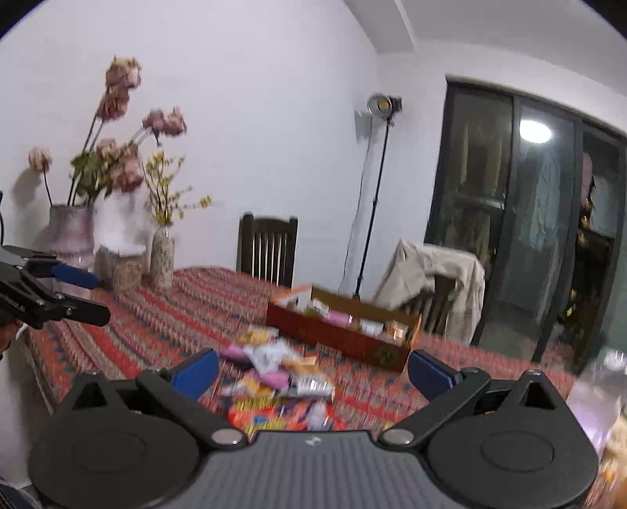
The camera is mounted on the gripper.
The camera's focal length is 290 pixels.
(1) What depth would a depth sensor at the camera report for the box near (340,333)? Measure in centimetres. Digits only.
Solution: 58.6
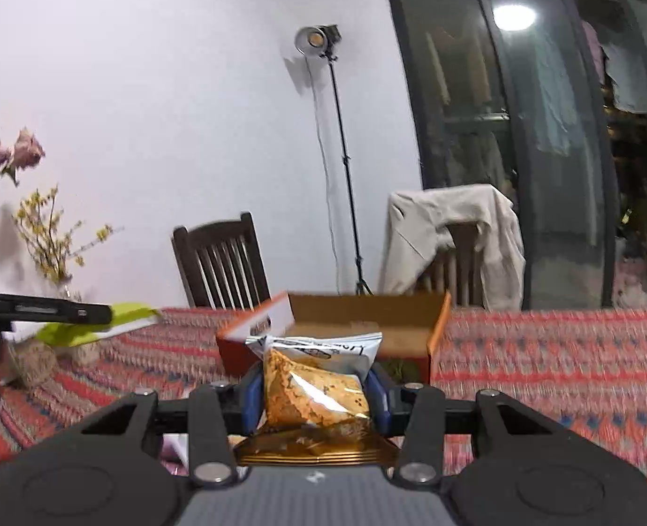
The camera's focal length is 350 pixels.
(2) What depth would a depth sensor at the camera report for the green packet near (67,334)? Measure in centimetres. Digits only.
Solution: 31.3
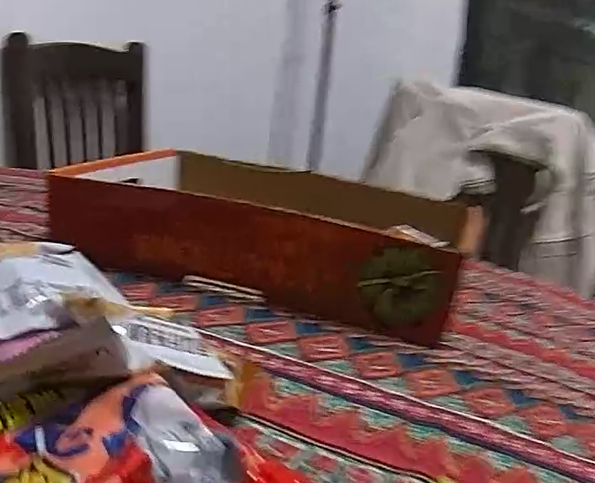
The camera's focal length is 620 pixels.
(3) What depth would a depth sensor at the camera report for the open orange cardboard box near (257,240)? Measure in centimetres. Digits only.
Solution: 43.4
